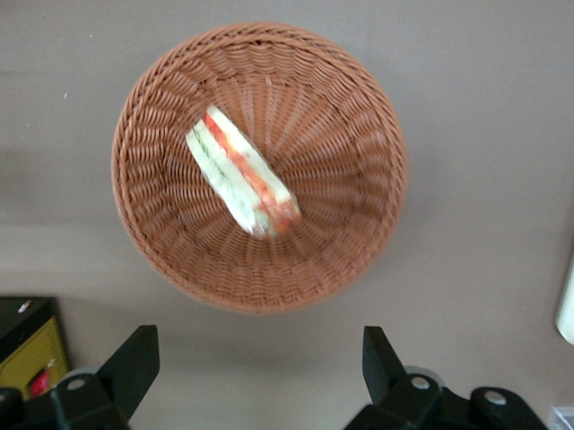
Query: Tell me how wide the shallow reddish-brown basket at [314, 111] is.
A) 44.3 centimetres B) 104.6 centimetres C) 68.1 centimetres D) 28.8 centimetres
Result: D)
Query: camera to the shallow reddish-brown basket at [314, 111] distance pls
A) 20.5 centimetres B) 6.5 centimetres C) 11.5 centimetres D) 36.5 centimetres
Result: D)
